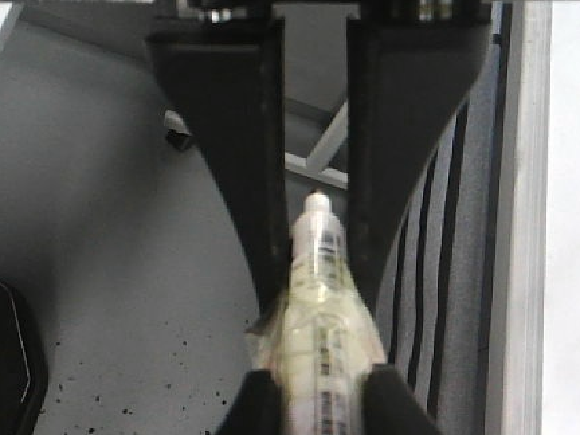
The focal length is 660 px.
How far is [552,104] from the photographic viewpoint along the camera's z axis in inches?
15.96

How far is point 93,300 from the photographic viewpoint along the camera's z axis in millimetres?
1118

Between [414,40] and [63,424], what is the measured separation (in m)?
1.035

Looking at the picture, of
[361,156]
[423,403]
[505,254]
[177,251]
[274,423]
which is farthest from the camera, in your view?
[177,251]

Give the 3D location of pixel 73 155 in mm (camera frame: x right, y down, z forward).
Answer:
(-391, -112, 1223)

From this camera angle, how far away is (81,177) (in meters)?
1.209

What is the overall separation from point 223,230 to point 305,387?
3.744 ft

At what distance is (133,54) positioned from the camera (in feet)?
4.283

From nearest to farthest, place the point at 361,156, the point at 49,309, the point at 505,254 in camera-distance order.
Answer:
1. the point at 361,156
2. the point at 505,254
3. the point at 49,309

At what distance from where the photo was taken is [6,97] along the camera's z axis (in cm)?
123.5

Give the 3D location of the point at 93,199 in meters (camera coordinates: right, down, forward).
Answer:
(-0.349, -0.032, 1.198)

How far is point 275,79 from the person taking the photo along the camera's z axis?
117 millimetres

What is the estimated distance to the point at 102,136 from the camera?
1.254m

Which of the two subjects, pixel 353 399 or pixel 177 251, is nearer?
pixel 353 399

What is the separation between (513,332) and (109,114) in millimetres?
1070

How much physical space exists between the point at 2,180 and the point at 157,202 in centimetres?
26.0

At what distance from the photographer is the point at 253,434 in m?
0.089

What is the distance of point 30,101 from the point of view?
1245mm

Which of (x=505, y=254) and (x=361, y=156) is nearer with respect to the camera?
(x=361, y=156)

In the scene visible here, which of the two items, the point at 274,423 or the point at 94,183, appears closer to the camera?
the point at 274,423

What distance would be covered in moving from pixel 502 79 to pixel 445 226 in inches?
5.07

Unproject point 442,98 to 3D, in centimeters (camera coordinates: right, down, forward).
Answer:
(2.7, -2.1, 11.8)

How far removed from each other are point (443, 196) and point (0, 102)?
3.114 ft
